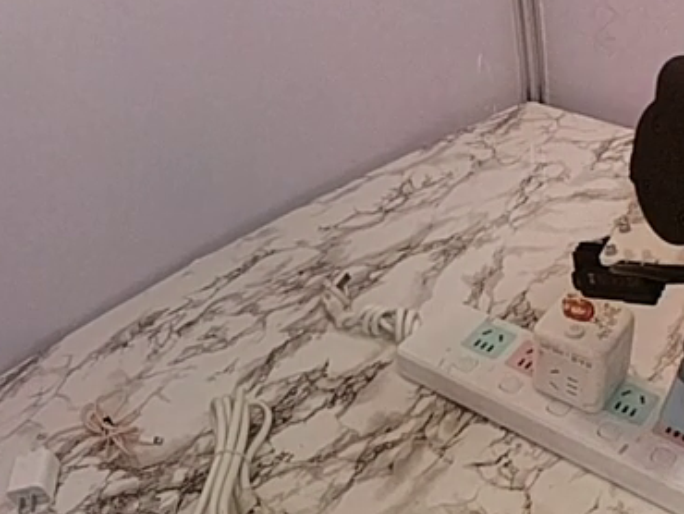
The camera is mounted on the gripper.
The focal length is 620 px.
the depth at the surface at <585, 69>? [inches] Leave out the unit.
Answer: 36.0
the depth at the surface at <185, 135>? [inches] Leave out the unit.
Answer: 27.5
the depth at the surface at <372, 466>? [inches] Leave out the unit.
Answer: 17.3
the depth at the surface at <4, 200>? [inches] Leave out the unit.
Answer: 23.5
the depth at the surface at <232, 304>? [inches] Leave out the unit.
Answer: 25.9
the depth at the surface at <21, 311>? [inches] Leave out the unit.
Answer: 25.3
